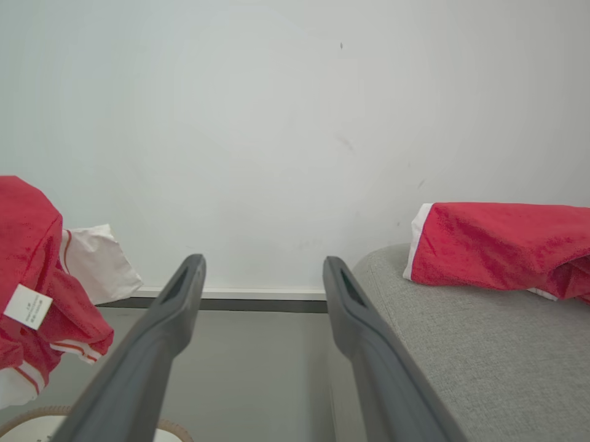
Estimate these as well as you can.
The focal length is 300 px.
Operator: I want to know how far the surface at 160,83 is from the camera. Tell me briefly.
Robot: 55.5 cm from the camera.
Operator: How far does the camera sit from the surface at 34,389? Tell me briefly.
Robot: The camera is 24.4 cm from the surface at 34,389.
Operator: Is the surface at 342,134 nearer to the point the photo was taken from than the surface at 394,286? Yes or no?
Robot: No.
